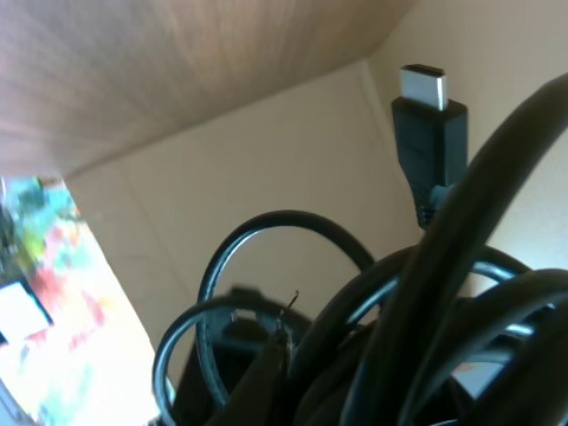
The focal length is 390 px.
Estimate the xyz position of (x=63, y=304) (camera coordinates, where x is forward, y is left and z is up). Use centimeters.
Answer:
(243.7, 133.9, -56.0)

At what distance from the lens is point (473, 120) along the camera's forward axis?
2.028ft

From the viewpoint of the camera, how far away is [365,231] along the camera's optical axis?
3.197 feet

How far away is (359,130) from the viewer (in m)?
0.944

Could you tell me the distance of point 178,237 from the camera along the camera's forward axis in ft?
3.147

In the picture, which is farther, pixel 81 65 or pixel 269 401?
pixel 81 65

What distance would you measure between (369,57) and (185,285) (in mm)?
722

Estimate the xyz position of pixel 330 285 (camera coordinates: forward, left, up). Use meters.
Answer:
(0.987, -0.123, -0.188)

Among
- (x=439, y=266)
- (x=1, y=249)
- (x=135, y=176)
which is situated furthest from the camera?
(x=1, y=249)

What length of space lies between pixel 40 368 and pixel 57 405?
0.270m

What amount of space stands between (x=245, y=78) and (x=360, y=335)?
0.667 metres

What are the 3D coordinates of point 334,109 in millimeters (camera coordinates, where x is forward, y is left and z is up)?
(935, -125, 254)

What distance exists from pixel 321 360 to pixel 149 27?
390 millimetres

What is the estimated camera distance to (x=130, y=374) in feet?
8.290

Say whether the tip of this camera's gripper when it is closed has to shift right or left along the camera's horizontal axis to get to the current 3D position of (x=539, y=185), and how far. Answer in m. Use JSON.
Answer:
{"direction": "right", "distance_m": 0.356}

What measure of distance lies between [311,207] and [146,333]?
0.529m

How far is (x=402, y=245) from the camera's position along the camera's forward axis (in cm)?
98.8

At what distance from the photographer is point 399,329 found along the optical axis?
5.9 cm

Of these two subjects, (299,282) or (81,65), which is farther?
(299,282)

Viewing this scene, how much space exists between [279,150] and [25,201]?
6.637 feet

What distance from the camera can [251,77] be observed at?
27.65 inches

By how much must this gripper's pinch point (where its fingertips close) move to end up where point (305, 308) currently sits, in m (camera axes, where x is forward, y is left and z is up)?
(0.898, -0.052, -0.213)

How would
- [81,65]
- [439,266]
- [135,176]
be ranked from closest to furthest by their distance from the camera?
1. [439,266]
2. [81,65]
3. [135,176]

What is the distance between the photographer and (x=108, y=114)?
1.929 ft

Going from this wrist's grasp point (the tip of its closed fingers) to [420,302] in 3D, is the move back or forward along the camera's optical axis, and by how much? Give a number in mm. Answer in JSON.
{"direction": "back", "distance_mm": 36}

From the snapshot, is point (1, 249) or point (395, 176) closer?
point (395, 176)

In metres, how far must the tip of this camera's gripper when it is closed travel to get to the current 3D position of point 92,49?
0.391
